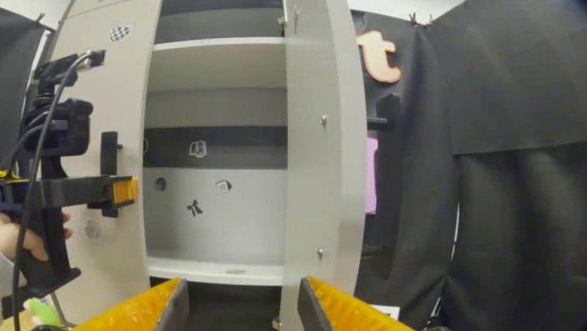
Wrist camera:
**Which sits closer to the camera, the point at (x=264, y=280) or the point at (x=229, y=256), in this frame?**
the point at (x=264, y=280)

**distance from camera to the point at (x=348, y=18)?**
13 cm

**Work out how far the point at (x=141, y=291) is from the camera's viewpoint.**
36 cm

